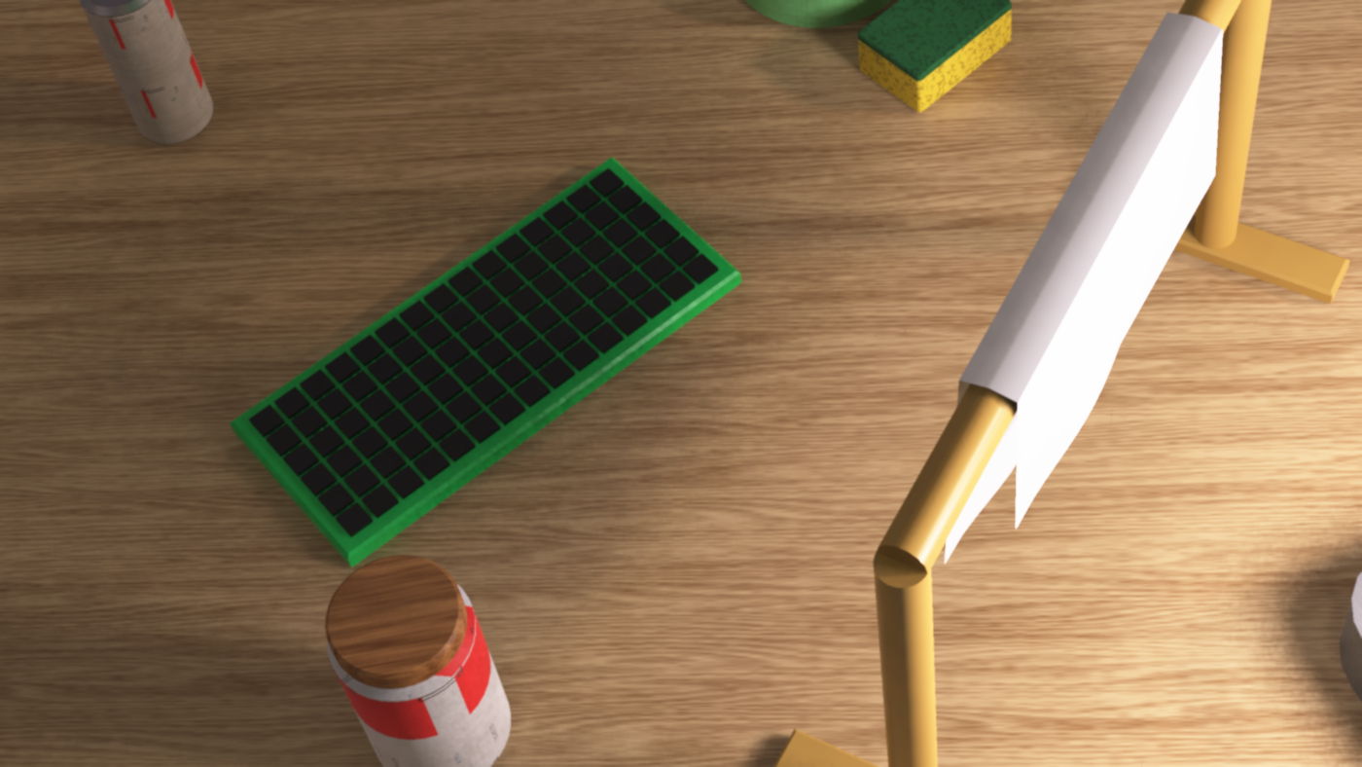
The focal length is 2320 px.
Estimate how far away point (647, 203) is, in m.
1.476
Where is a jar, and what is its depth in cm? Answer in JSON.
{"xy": [416, 666], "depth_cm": 117.2}
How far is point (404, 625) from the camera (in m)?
1.185
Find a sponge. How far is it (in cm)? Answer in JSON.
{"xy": [931, 45], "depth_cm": 149.9}
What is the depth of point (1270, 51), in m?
1.515
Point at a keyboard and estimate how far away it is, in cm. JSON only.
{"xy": [483, 358], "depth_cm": 142.3}
